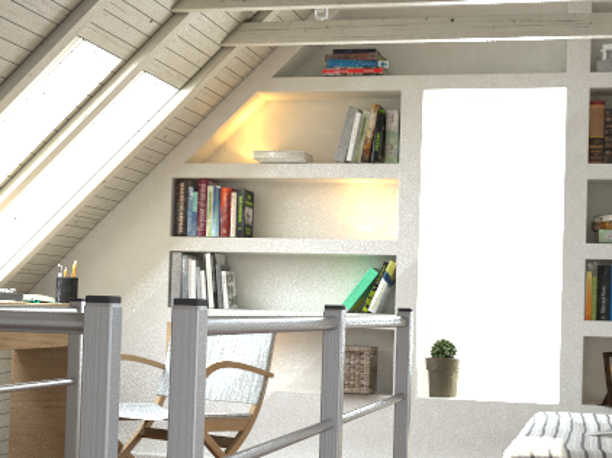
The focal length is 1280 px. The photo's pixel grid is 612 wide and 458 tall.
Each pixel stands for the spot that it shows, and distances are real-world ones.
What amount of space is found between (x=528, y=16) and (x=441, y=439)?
180cm

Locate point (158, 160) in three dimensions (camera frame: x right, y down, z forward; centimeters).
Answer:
(-66, -31, 575)

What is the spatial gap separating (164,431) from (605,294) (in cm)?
194

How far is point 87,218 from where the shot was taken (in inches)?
224

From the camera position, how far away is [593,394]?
18.0ft

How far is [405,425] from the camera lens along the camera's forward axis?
2.87 meters

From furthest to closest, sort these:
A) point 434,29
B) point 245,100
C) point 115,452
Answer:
point 245,100 → point 434,29 → point 115,452

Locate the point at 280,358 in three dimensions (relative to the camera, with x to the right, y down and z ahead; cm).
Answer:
(-12, 59, 580)

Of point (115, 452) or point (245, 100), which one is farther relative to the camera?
point (245, 100)

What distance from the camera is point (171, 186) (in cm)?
577

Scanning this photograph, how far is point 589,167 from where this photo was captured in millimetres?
5346

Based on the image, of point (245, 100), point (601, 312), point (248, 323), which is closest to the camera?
point (248, 323)

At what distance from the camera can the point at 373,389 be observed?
18.3ft

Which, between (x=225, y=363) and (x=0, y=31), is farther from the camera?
(x=225, y=363)

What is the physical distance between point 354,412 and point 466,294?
3.53 metres

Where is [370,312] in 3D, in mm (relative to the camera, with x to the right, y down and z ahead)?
(284, 371, 5637)

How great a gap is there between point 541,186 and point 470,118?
1.45ft

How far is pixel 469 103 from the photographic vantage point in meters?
5.69

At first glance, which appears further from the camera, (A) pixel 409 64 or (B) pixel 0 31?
(A) pixel 409 64

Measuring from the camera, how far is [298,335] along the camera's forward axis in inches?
228

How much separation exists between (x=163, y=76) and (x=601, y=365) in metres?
2.22

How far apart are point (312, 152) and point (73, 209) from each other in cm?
115

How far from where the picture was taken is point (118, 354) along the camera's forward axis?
4.48 feet
